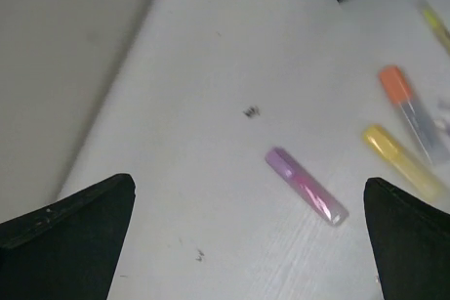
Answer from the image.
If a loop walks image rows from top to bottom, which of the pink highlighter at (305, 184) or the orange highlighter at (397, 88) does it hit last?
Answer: the pink highlighter
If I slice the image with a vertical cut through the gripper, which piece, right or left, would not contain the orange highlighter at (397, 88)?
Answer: left
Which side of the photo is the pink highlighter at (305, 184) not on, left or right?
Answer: left
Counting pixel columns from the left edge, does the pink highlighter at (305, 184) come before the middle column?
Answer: no
